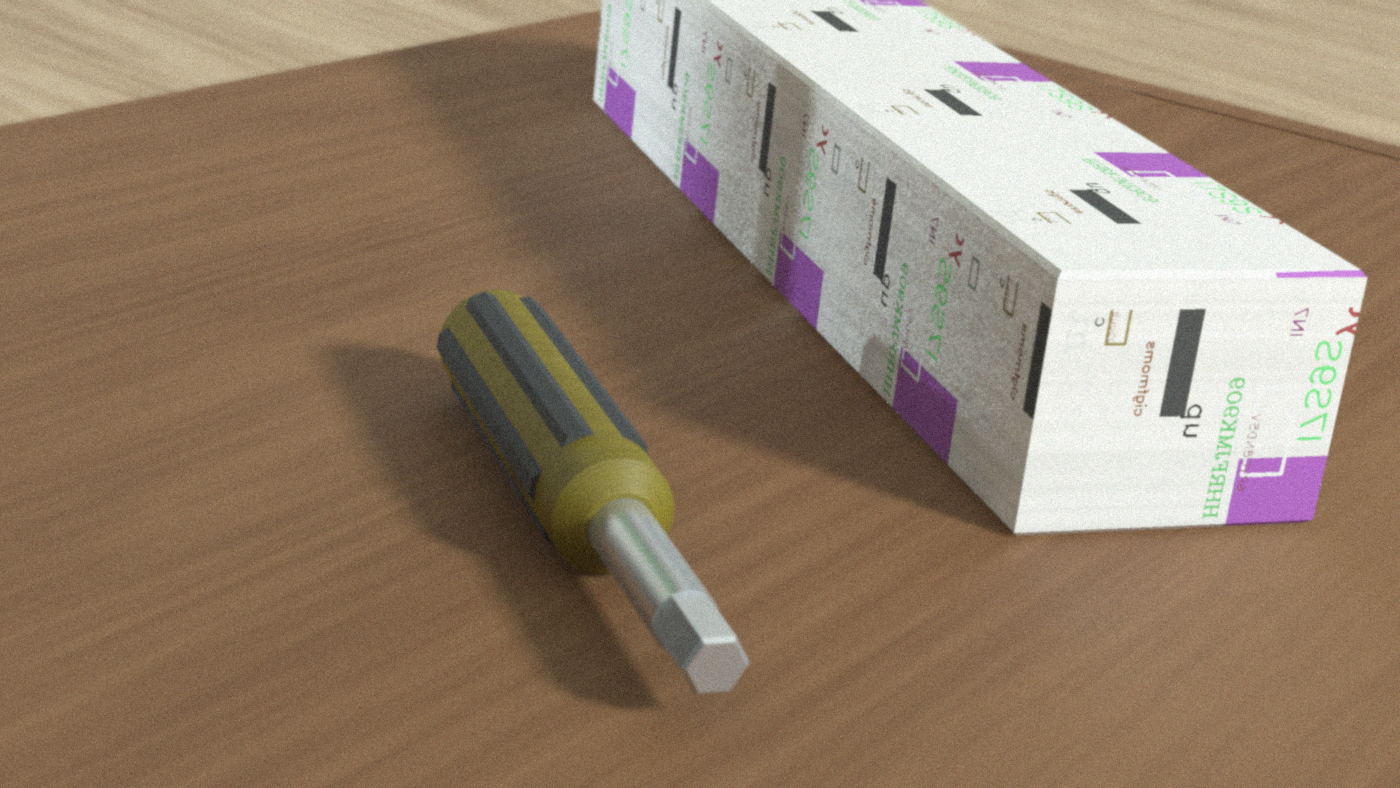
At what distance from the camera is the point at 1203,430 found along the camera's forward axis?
0.978 feet

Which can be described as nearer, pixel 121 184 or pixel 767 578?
pixel 767 578

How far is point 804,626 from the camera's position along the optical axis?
26.7 cm

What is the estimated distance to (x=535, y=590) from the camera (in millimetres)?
268

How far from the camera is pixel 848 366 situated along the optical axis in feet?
1.137

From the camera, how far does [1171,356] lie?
0.959ft

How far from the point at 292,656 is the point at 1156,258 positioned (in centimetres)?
11.8

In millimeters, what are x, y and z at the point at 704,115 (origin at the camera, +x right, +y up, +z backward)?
(1, 48, -405)

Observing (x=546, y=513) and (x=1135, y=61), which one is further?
(x=1135, y=61)

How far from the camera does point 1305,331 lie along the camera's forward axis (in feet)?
0.975

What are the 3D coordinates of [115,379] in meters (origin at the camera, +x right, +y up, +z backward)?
(-0.078, 0.002, -0.312)

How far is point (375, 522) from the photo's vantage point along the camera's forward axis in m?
0.280

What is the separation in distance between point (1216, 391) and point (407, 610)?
107mm

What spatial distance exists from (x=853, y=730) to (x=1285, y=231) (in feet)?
0.345

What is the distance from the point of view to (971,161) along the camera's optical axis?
1.067 ft

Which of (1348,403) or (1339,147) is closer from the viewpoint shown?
(1348,403)

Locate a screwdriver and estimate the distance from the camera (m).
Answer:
(583, 474), 0.266 m

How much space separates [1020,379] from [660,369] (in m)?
0.064
